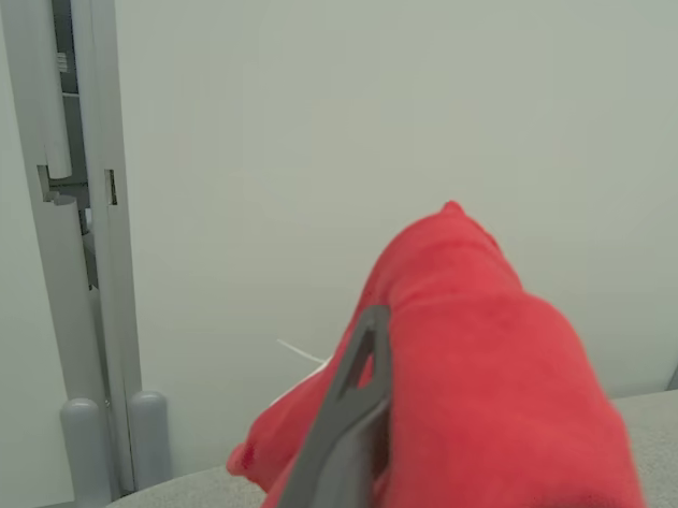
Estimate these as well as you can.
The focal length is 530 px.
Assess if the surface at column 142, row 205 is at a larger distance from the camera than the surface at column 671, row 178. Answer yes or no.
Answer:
No
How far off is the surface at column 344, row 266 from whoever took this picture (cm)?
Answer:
64.1 centimetres
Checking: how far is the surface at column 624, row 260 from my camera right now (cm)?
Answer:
77.9 centimetres
